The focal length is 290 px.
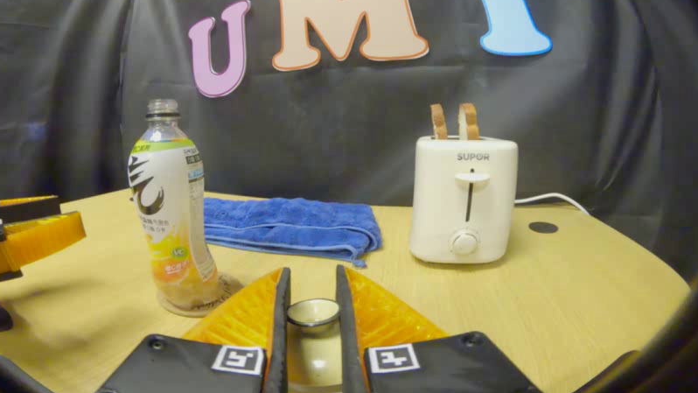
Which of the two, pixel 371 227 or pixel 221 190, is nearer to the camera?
pixel 371 227

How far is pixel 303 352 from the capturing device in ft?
0.321

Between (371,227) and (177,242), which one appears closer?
(177,242)

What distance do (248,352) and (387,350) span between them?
1.61 inches

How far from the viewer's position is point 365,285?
0.423 ft

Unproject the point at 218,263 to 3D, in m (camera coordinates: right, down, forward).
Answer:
(-0.176, 0.112, 0.346)

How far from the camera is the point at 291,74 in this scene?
25.44 inches

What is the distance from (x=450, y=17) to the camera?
504mm

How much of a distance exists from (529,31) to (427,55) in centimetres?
28.2

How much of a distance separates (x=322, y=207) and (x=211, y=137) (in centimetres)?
52.7

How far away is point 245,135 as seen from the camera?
74.7cm

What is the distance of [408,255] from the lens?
40.3 cm

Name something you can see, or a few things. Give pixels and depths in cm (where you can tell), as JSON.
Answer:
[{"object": "white toaster", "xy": [464, 202], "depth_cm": 32.5}, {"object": "folded blue towel", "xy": [288, 225], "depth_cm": 43.4}, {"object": "wooden table", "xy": [586, 307]}, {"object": "teacup lid", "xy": [313, 312], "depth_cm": 12.2}, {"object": "uncapped water bottle", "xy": [172, 211]}]

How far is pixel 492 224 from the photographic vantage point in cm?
32.3

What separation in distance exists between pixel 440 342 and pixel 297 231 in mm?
361

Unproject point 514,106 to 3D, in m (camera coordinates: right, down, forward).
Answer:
(0.388, -0.212, 0.527)

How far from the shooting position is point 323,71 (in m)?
0.624

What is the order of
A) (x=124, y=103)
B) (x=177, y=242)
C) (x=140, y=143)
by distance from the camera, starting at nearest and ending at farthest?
1. (x=140, y=143)
2. (x=177, y=242)
3. (x=124, y=103)
